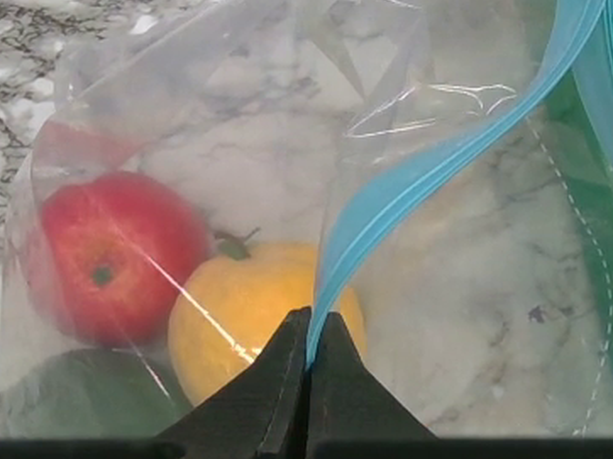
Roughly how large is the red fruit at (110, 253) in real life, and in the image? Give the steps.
Physical size ≈ 7.4 cm
Endpoints: (67, 331), (153, 179)
Apparent size = √((153 - 67)² + (331 - 179)²) = 175 px
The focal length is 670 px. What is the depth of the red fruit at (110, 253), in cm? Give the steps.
Depth = focal length × physical size / apparent size = 670 × 7.4 / 175 = 28.3 cm
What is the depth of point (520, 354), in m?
0.345
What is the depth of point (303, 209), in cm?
33.5
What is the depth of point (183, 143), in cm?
33.3
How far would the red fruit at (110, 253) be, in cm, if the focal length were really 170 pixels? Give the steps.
Depth = focal length × physical size / apparent size = 170 × 7.4 / 175 = 7.2 cm
